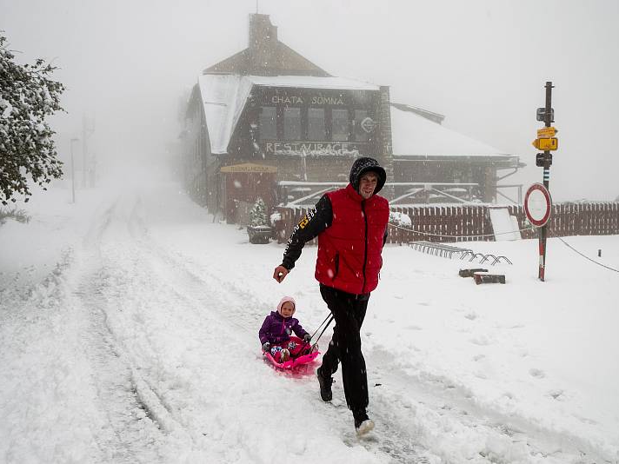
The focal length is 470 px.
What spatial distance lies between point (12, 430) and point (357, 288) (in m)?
2.75

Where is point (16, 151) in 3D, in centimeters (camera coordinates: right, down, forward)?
(-458, -126, 746)

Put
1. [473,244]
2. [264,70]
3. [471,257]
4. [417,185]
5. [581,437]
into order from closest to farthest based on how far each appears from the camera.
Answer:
[581,437], [471,257], [473,244], [417,185], [264,70]

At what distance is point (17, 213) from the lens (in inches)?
792

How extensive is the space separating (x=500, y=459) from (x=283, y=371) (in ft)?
7.04

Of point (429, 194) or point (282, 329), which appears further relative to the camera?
point (429, 194)

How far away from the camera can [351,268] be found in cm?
361

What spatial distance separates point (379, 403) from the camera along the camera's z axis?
158 inches

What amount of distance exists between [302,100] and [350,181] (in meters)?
20.5

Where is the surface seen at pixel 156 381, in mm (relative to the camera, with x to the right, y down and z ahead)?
(-1417, 1385, 4403)

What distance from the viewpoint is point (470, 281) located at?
28.2 ft

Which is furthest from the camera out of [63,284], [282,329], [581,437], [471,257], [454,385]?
[471,257]

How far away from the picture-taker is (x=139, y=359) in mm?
4945

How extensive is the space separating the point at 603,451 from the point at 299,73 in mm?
26802

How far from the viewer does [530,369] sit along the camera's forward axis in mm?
4562

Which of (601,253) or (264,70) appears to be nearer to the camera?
(601,253)

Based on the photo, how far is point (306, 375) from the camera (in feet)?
15.2

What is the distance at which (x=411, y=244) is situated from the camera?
529 inches

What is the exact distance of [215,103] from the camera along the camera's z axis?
25.1m

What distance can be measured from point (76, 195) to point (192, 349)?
40.2 meters

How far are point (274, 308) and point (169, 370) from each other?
258 cm

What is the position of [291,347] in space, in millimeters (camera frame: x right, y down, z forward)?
(-182, 1186, 4856)

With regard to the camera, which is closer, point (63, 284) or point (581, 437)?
point (581, 437)
